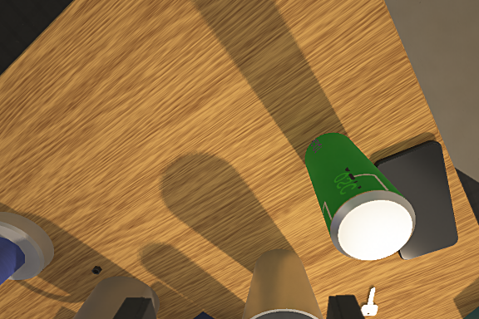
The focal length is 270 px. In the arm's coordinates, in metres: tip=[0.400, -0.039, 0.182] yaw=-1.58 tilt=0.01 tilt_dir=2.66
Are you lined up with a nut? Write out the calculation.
Nut: pixel (96, 270)
Spot straight below the gripper: (256, 143)
Offset right in the picture ≈ -0.213 m
Offset up in the picture ≈ -0.172 m
Picture right, in the arm's axes = (cos(yaw), sin(yaw)) = (cos(-1.58), sin(-1.58)) = (-0.009, -1.000)
Picture up, in the arm's axes = (-sin(yaw), cos(yaw)) = (1.000, -0.009)
Move = offset right × picture right + offset up × picture up = -0.213 × (-0.009, -1.000) + (-0.172) × (1.000, -0.009) = (-0.170, 0.215) m
Target = tip + move = (0.400, -0.039) + (-0.170, 0.215) = (0.230, 0.176) m
Distance to move = √((-0.170)² + 0.215²) = 0.274 m
Lined up (within 0.02 m)? 0.274 ≥ 0.02, so no
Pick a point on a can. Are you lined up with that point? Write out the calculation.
Can: pixel (357, 199)
Spot straight below the gripper: (256, 143)
Offset right in the picture ≈ 0.064 m
Offset up in the picture ≈ 0.007 m (measured in the arm's xy plane; from this camera angle, the point appears below the landing spot)
Picture right, in the arm's axes = (cos(yaw), sin(yaw)) = (cos(-1.58), sin(-1.58)) = (-0.009, -1.000)
Picture up, in the arm's axes = (-sin(yaw), cos(yaw)) = (1.000, -0.009)
Move = offset right × picture right + offset up × picture up = 0.064 × (-0.009, -1.000) + 0.007 × (1.000, -0.009) = (0.006, -0.064) m
Target = tip + move = (0.400, -0.039) + (0.006, -0.064) = (0.406, -0.103) m
Distance to move = √(0.006² + (-0.064)²) = 0.064 m
Lined up (within 0.02 m)? 0.064 ≥ 0.02, so no
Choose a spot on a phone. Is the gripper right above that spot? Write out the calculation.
Phone: pixel (425, 196)
Spot straight below the gripper: (256, 143)
Offset right in the picture ≈ 0.185 m
Offset up in the picture ≈ -0.060 m
Picture right, in the arm's axes = (cos(yaw), sin(yaw)) = (cos(-1.58), sin(-1.58)) = (-0.009, -1.000)
Picture up, in the arm's axes = (-sin(yaw), cos(yaw)) = (1.000, -0.009)
Move = offset right × picture right + offset up × picture up = 0.185 × (-0.009, -1.000) + (-0.060) × (1.000, -0.009) = (-0.062, -0.184) m
Target = tip + move = (0.400, -0.039) + (-0.062, -0.184) = (0.338, -0.223) m
Distance to move = √((-0.062)² + (-0.184)²) = 0.194 m
Lined up (within 0.02 m)? 0.194 ≥ 0.02, so no
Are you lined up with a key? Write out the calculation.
Key: pixel (370, 305)
Spot straight below the gripper: (256, 143)
Offset right in the picture ≈ 0.153 m
Offset up in the picture ≈ -0.237 m
Picture right, in the arm's axes = (cos(yaw), sin(yaw)) = (cos(-1.58), sin(-1.58)) = (-0.009, -1.000)
Picture up, in the arm's axes = (-sin(yaw), cos(yaw)) = (1.000, -0.009)
Move = offset right × picture right + offset up × picture up = 0.153 × (-0.009, -1.000) + (-0.237) × (1.000, -0.009) = (-0.238, -0.151) m
Target = tip + move = (0.400, -0.039) + (-0.238, -0.151) = (0.162, -0.190) m
Distance to move = √((-0.238)² + (-0.151)²) = 0.282 m
Lined up (within 0.02 m)? 0.282 ≥ 0.02, so no
